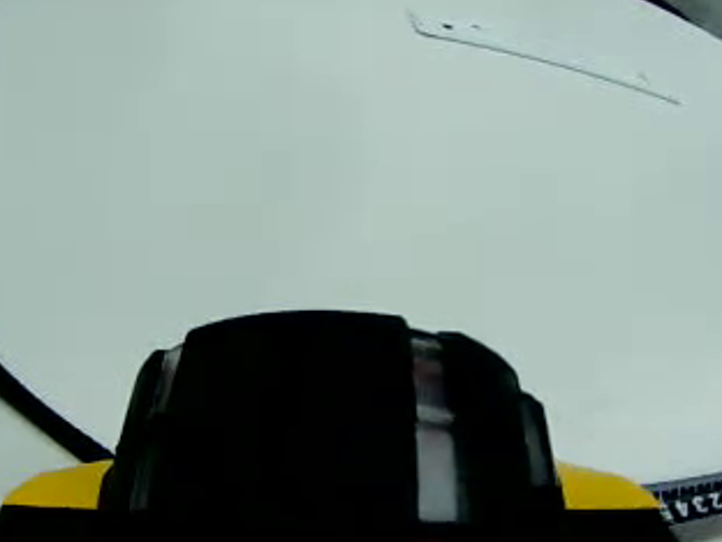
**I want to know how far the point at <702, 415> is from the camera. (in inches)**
6.8

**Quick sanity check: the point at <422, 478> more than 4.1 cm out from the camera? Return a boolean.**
true

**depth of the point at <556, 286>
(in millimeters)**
205

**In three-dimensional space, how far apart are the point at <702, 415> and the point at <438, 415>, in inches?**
7.1

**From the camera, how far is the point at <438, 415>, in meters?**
0.068

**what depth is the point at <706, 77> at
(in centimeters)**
54.6

